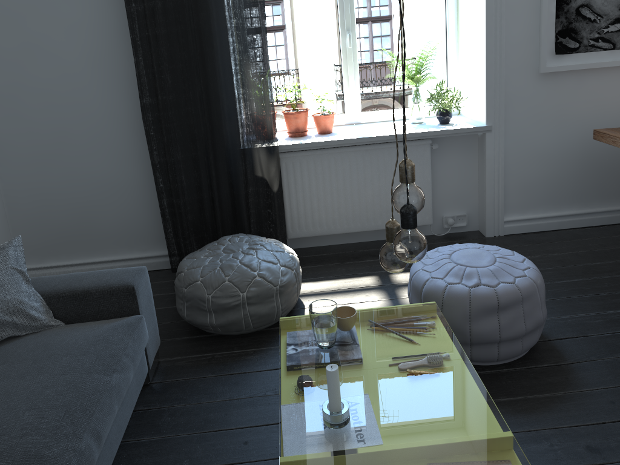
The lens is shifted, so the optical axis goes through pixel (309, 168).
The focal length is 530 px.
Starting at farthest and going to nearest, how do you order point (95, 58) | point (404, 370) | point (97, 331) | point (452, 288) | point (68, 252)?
point (404, 370) → point (68, 252) → point (95, 58) → point (452, 288) → point (97, 331)

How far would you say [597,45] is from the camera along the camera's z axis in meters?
3.36

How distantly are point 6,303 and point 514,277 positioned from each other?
2.05 metres

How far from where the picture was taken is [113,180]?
3406mm

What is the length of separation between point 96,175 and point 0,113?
0.67 metres

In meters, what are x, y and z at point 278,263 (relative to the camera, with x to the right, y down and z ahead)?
(-0.16, 0.48, 2.73)

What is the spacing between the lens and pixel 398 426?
32.2 feet

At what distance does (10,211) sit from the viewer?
135 inches

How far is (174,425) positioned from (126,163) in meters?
1.78

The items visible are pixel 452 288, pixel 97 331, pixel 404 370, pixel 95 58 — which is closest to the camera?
pixel 97 331

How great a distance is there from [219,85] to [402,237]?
225cm

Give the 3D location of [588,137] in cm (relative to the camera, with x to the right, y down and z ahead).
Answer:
(183, -21, 351)

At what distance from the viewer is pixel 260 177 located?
333 cm

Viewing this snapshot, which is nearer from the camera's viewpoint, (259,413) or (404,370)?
(259,413)

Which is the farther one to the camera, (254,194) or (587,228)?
(587,228)

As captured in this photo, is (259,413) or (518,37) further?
(518,37)

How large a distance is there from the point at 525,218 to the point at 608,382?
5.23 feet

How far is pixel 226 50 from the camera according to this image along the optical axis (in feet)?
10.2

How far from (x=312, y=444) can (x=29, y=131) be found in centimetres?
918

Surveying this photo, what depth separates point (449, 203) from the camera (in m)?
3.69

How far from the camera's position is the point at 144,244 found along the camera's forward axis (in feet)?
11.5

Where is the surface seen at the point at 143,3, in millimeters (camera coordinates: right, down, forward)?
(-945, -938, 3032)

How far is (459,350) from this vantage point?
948 centimetres
